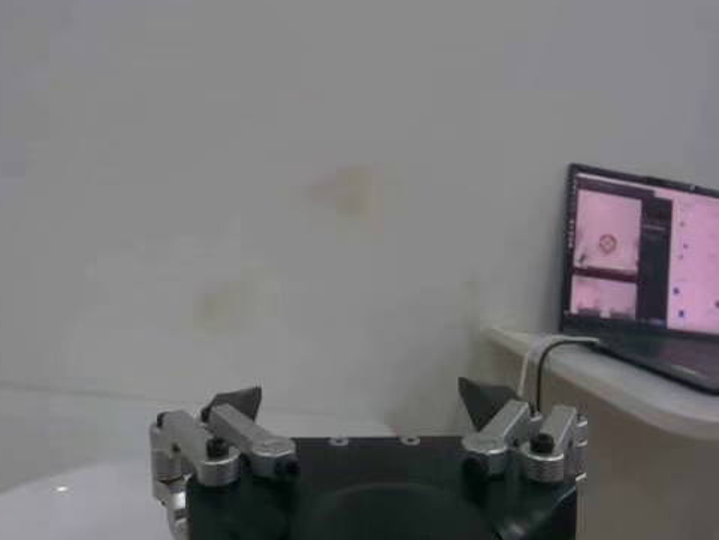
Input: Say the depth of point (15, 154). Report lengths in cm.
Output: 61.8 centimetres.
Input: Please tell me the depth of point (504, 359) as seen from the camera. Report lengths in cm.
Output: 76.2 centimetres.
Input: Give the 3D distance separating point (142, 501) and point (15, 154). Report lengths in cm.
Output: 48.2 centimetres.
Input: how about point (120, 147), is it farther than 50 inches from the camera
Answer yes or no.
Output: No.
